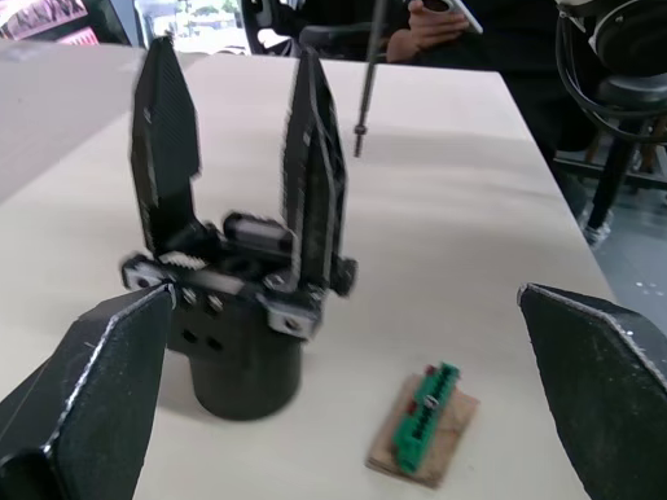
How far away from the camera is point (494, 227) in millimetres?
345

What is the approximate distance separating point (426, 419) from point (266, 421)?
0.064 metres

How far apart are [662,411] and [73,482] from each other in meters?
0.073

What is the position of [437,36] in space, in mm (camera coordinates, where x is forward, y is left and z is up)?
(923, -180, 374)

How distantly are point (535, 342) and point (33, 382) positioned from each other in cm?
8.4

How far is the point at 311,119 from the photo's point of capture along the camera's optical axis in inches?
5.71

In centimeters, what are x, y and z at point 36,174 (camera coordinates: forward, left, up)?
(37.9, 22.6, 5.8)

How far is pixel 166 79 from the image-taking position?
6.28 inches

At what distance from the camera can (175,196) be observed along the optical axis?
0.586 ft

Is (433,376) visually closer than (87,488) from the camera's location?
No

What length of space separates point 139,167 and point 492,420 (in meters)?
0.167

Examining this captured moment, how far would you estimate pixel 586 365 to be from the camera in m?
0.080

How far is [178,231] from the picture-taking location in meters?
0.190

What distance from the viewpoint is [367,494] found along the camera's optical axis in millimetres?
179

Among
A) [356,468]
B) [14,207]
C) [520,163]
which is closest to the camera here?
[356,468]

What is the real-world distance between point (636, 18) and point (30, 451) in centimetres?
38.6

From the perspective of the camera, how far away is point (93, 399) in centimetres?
6.4

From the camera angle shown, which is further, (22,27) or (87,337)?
(22,27)

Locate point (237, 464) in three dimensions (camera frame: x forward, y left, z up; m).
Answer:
(0.186, 0.036, -0.080)

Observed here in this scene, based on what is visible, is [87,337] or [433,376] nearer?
[87,337]

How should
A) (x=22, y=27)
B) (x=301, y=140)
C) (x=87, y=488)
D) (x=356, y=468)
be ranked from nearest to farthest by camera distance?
(x=87, y=488), (x=301, y=140), (x=356, y=468), (x=22, y=27)

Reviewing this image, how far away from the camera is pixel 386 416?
210 mm
